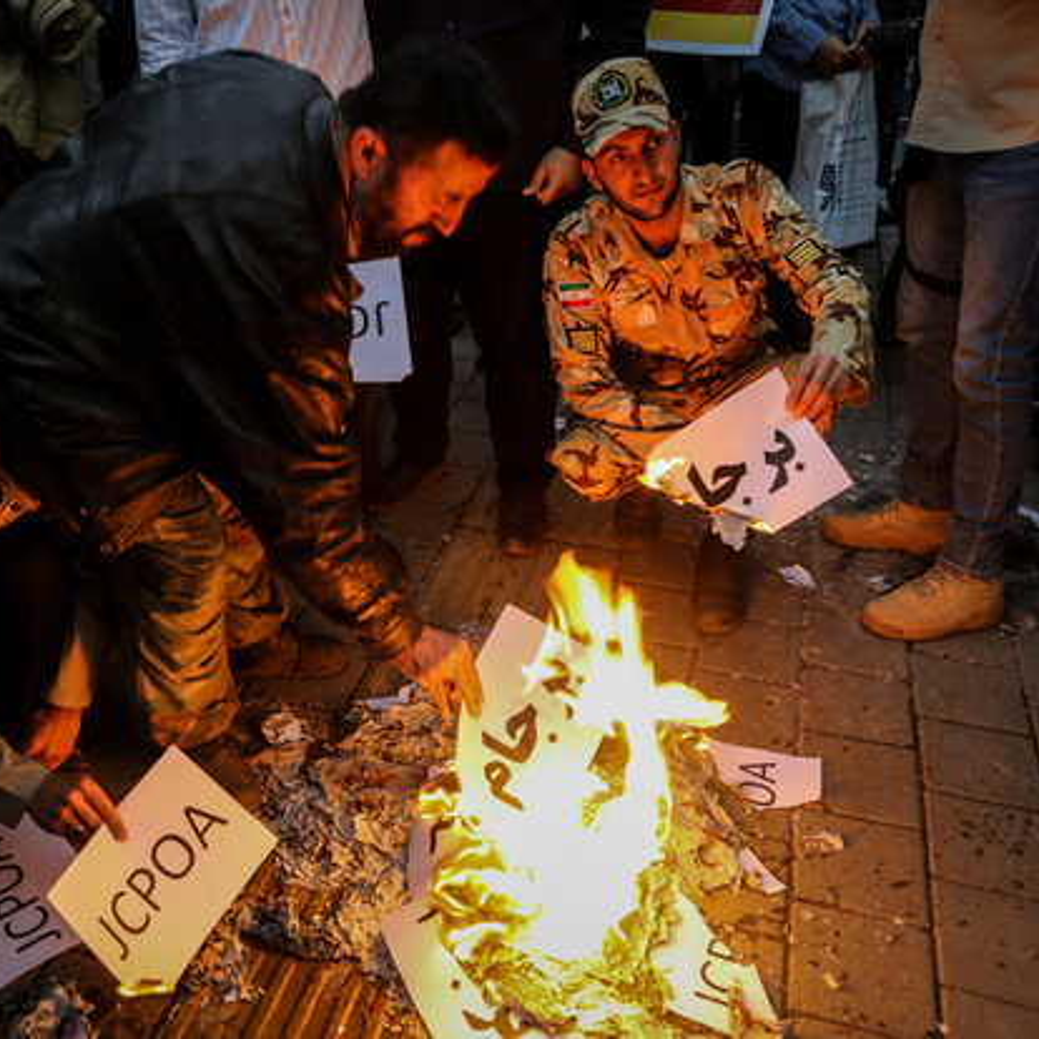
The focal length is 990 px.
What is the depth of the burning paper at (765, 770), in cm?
307.0
